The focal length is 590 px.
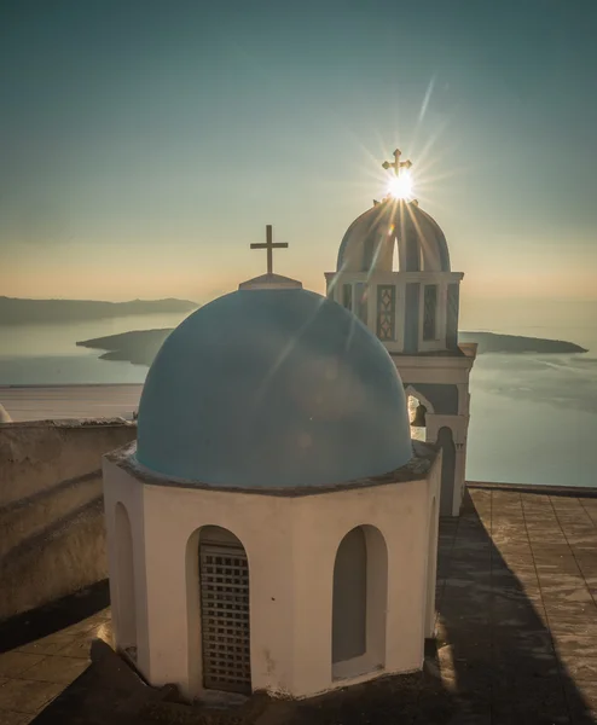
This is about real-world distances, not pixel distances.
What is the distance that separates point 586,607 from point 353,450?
629cm

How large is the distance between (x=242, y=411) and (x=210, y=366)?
0.76 meters

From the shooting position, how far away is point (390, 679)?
7969 millimetres

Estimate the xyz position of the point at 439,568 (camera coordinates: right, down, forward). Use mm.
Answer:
(2928, 4285, 12367)

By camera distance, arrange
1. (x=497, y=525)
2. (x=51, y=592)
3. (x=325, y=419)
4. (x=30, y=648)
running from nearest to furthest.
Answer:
1. (x=325, y=419)
2. (x=30, y=648)
3. (x=51, y=592)
4. (x=497, y=525)

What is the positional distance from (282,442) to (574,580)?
792 cm

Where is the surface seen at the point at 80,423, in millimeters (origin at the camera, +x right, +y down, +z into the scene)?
(-4264, 1193, 11625)

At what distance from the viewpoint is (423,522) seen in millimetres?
7855

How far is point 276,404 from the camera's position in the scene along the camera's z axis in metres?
7.38

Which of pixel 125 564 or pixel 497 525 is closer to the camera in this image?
pixel 125 564

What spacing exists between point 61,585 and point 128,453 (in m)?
4.12

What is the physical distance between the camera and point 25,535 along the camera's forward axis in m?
10.9

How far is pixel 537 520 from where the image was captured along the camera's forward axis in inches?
602

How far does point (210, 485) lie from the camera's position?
7383 mm

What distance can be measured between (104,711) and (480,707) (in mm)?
4780

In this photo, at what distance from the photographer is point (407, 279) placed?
53.3 feet

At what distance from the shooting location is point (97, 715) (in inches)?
293

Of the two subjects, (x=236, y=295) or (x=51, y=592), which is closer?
(x=236, y=295)

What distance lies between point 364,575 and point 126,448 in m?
4.03

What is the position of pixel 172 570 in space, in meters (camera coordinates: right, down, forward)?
(-1.63, 2.68, 7.66)

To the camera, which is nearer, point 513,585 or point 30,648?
point 30,648

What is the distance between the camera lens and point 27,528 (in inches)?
430

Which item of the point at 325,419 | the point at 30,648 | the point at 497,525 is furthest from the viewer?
the point at 497,525
